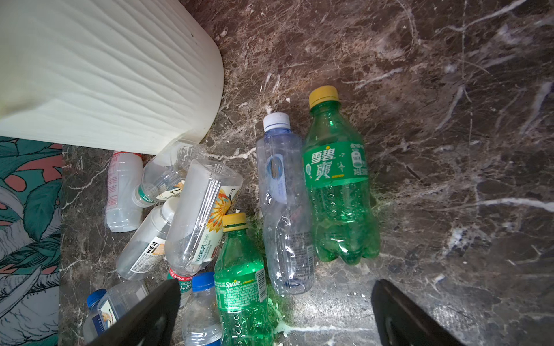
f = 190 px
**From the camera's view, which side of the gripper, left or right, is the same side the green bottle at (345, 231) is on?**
Right

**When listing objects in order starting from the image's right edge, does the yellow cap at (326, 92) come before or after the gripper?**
Before

